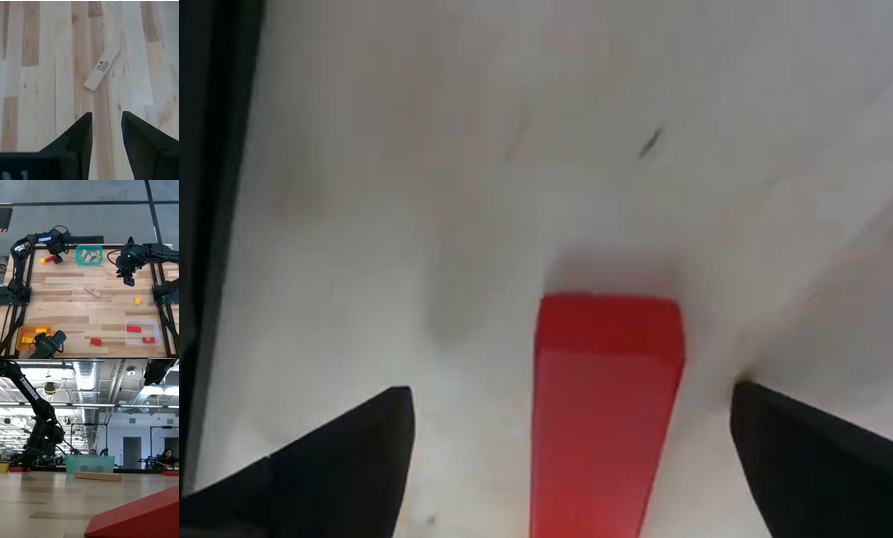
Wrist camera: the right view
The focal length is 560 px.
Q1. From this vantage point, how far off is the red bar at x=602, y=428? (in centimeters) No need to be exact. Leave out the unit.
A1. 10

